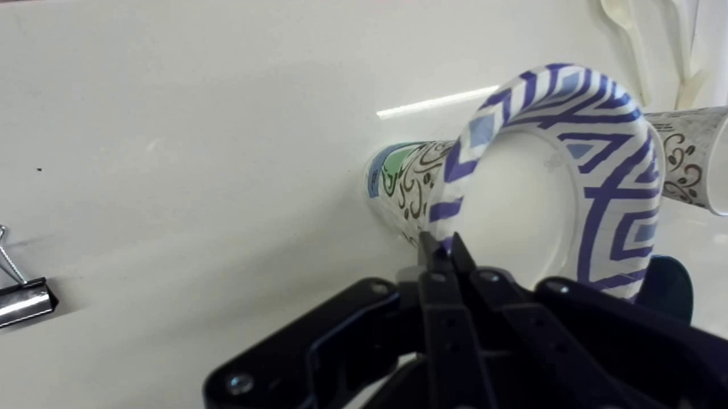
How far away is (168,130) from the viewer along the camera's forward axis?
249 mm

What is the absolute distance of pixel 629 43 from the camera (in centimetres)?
39.2

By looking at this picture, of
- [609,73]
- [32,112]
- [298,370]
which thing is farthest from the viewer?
[609,73]

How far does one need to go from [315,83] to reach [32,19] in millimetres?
152

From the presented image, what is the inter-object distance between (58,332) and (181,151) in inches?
5.13

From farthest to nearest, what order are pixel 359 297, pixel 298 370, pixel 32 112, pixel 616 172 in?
1. pixel 32 112
2. pixel 616 172
3. pixel 359 297
4. pixel 298 370

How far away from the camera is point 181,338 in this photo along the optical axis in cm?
28.1

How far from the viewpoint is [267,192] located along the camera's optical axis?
28.3cm

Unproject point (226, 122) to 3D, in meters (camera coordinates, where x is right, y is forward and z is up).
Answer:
(-0.088, 0.262, 0.053)

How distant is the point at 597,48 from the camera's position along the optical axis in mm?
377

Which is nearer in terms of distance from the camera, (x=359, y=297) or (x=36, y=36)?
(x=359, y=297)

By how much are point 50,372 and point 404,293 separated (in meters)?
0.250

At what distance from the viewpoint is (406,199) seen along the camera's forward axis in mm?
231

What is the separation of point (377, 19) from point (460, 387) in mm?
266

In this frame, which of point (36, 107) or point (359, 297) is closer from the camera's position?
point (359, 297)

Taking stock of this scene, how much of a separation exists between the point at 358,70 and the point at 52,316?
0.799 ft

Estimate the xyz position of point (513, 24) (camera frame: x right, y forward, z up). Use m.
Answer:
(0.117, 0.334, 0.147)

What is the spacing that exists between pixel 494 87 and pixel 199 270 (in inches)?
10.38

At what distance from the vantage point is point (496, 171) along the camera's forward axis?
0.204 metres

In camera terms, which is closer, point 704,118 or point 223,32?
point 223,32

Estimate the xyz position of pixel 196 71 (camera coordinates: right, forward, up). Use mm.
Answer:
(-102, 248, 81)

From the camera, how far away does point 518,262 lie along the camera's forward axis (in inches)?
8.64

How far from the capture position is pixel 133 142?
0.798 feet
